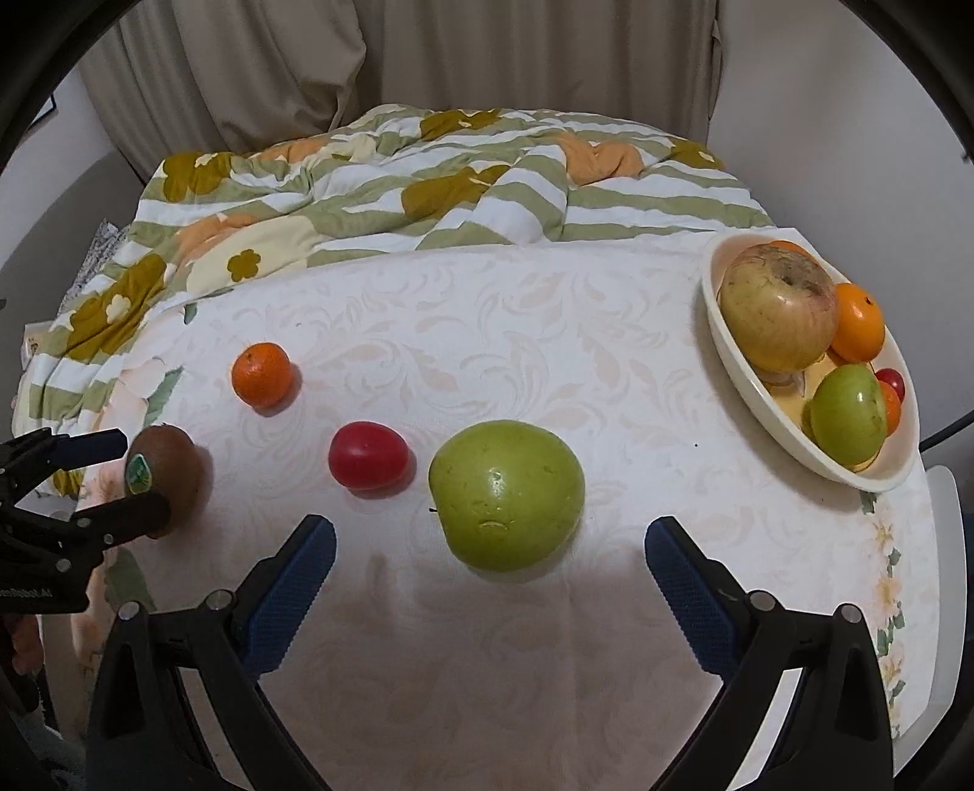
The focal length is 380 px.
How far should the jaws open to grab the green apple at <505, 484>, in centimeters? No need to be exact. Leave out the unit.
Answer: 5
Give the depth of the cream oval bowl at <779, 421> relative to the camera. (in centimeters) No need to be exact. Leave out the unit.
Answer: 13
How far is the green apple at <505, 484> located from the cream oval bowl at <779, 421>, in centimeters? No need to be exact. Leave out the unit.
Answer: 13
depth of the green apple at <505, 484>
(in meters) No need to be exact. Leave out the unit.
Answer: 0.11
